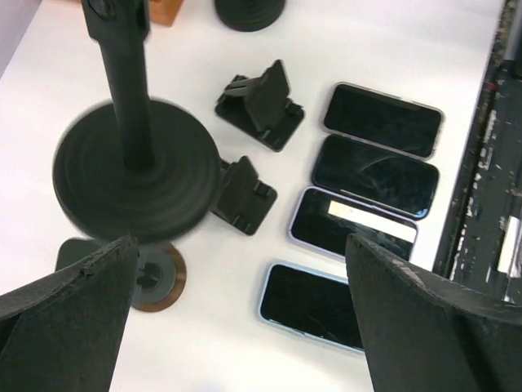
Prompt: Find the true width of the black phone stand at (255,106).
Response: 4.2 inches

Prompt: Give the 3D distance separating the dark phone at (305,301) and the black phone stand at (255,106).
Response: 9.4 inches

